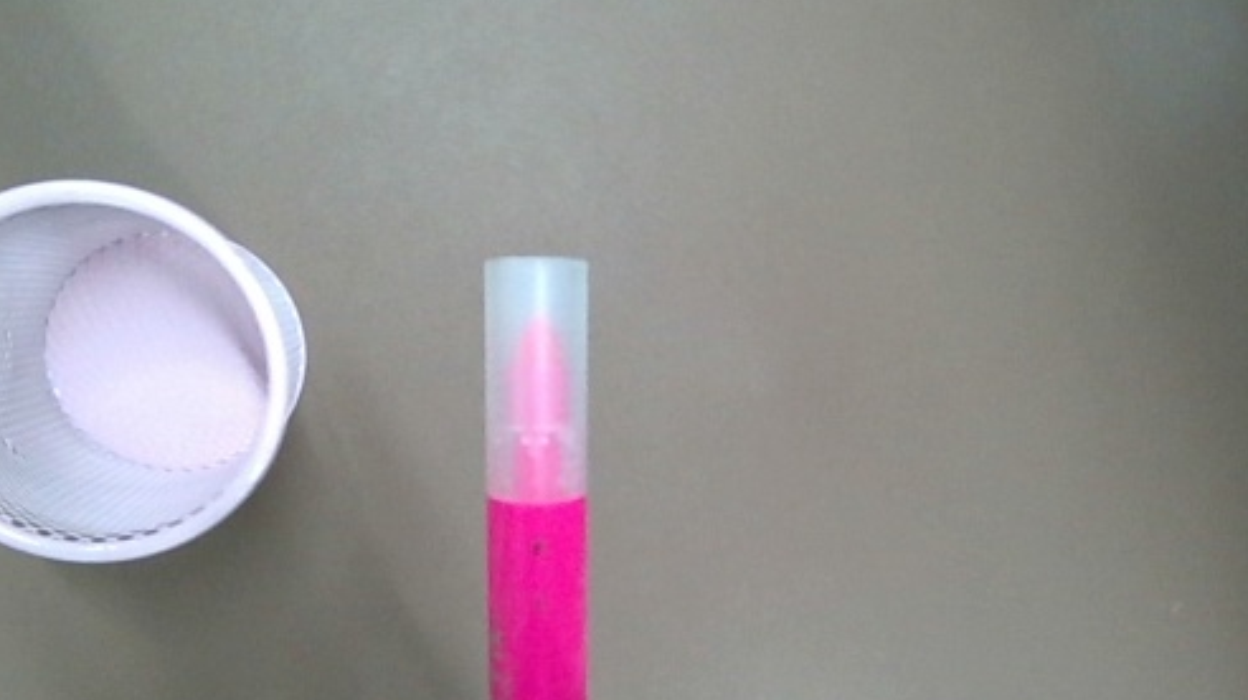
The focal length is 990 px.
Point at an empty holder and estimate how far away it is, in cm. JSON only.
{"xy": [158, 353], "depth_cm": 31.8}
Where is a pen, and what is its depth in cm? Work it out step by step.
Pixel: (539, 584)
Opposite edges: (490, 648), (587, 647)
Size in the image = sqrt((587 - 490)^2 + (648 - 647)^2) = 97 px
Physical size: about 1.5 cm
Distance from the camera = focal length * physical size / size in the image = 990 * 1.5 / 97 = 15.3 cm
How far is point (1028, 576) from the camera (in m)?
0.412
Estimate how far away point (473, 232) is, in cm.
34.1
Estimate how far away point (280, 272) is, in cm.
32.8
